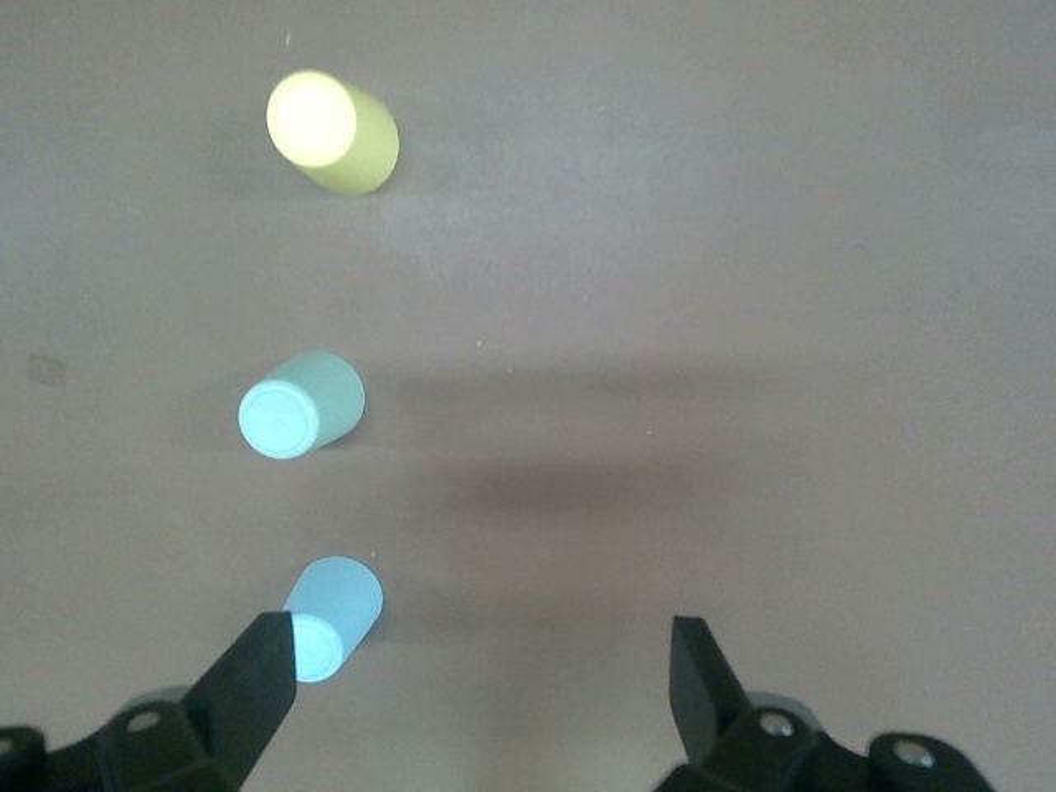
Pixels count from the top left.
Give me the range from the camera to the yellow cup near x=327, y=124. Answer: Its depth is about 391 mm.
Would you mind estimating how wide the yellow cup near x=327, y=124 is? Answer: Roughly 62 mm.
